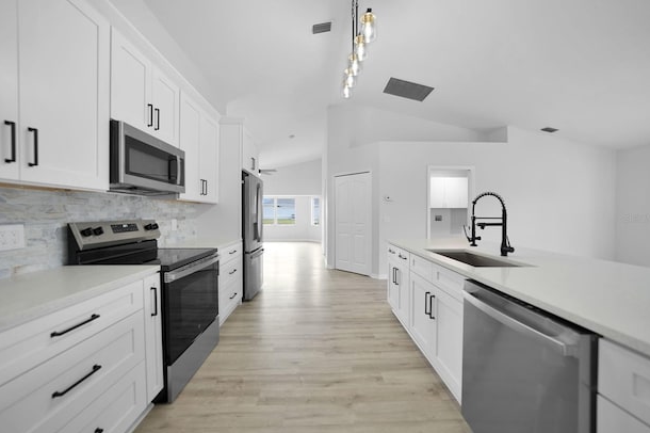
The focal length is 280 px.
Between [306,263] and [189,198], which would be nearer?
[189,198]

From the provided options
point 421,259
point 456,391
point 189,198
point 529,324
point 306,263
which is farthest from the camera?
point 306,263

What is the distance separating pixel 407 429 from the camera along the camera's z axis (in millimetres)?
1527

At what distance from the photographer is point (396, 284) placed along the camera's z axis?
2.89 m

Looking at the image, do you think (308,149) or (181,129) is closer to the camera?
(181,129)

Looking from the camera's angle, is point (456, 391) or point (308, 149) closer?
point (456, 391)

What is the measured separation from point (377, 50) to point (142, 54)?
9.99ft

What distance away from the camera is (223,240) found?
317 cm

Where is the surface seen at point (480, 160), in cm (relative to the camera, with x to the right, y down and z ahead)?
(307, -111, 552)

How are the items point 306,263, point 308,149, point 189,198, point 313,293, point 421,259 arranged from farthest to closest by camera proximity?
1. point 308,149
2. point 306,263
3. point 313,293
4. point 189,198
5. point 421,259

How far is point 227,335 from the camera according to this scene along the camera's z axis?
2.67 metres

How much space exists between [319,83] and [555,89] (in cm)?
357

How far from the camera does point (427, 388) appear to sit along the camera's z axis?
1865 millimetres

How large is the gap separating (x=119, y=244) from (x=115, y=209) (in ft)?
1.10

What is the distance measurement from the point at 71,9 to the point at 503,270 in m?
2.50

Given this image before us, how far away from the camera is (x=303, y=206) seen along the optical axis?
12087mm

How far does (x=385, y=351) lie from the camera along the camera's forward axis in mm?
2372

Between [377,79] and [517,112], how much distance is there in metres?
2.61

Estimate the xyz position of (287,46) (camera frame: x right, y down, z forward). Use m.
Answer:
(-0.47, -2.10, 3.43)

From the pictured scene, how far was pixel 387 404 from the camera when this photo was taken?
1.72 meters

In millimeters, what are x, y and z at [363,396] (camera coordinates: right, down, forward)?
(252, 1169, 1794)

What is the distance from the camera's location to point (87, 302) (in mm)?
1119

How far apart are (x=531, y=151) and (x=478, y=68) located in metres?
2.77
